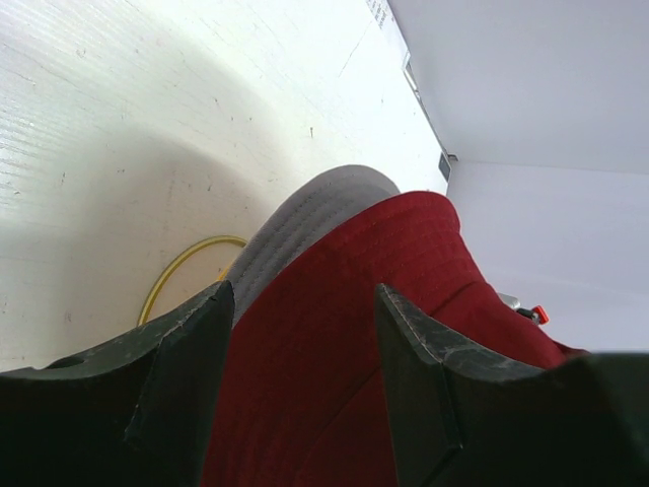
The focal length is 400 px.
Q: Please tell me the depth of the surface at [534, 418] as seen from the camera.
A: About 0.044 m.
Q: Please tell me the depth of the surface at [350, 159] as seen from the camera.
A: About 0.464 m.
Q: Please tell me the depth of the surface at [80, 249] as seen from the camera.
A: About 0.211 m.
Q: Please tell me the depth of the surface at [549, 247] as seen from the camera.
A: About 0.843 m.
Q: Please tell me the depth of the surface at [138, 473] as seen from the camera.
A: About 0.077 m.
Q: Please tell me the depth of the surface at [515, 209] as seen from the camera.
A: About 0.886 m.
